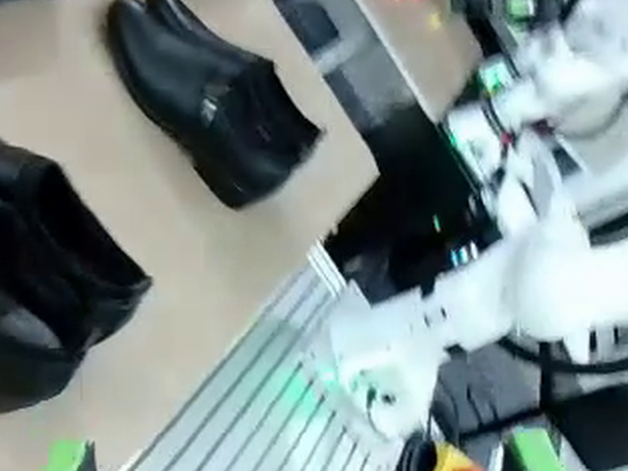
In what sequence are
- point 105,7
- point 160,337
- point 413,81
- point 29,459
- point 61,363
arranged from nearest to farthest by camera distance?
point 61,363 → point 29,459 → point 160,337 → point 105,7 → point 413,81

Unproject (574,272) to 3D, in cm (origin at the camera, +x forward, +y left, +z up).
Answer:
(87.1, -32.5, -4.5)

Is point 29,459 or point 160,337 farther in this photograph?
point 160,337

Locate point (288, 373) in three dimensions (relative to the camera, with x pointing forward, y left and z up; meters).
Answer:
(0.979, 0.034, -0.187)

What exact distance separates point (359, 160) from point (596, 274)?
42.0 cm

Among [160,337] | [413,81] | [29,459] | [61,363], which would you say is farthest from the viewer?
[413,81]

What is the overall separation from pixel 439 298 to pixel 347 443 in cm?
24.5

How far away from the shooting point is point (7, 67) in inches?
23.84

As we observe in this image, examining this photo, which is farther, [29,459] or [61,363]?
[29,459]

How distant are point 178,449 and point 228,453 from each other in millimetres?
78

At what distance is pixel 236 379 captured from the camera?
0.892 metres

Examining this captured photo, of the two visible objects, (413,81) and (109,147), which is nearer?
(109,147)

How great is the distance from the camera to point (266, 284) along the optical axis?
0.788 m

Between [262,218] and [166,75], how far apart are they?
0.203m

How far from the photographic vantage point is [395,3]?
216.3cm

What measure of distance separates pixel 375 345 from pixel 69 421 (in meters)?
0.600

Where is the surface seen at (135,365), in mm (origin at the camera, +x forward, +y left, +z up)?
(586, 147, -107)

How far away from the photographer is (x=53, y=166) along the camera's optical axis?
46.5 centimetres

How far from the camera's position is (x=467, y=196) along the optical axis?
2088mm

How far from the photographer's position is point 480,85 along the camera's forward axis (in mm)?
2608

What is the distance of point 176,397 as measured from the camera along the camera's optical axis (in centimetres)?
60.6

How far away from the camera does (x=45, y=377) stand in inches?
16.64

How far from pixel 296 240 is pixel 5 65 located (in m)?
0.408
